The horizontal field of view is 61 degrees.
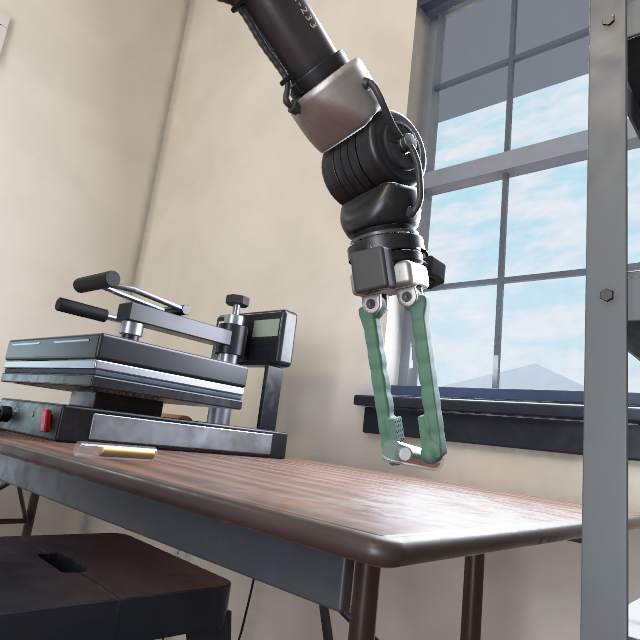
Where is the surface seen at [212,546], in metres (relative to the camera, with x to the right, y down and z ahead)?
(-0.091, 0.191, 0.460)

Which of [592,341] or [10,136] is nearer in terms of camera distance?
[592,341]

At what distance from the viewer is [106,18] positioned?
219.7 centimetres

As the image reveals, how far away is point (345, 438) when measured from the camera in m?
1.334

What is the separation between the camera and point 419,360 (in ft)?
1.551

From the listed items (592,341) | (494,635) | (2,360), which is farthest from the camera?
(2,360)

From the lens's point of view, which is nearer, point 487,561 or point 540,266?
point 487,561

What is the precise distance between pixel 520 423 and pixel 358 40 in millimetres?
1243

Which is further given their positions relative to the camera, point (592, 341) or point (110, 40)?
point (110, 40)

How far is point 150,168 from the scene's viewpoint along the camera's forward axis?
2310 millimetres

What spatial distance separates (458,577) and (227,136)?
5.375ft

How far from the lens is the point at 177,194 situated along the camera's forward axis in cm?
216.5

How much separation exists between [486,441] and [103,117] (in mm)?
1916

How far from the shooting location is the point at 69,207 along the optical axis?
204.3cm

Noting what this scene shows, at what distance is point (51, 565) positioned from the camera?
62.7 cm

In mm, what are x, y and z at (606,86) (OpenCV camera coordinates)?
(179, -146, 341)

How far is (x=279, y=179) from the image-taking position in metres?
1.753

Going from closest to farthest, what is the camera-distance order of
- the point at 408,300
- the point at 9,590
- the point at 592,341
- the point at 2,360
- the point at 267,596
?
1. the point at 592,341
2. the point at 408,300
3. the point at 9,590
4. the point at 267,596
5. the point at 2,360

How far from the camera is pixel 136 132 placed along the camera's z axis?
2270 mm

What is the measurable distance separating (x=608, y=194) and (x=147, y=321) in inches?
36.10

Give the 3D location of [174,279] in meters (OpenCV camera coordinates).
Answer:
(-0.540, -0.150, 2.028)

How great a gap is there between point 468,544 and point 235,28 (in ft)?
7.448

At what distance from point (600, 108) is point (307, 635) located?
128.7 cm
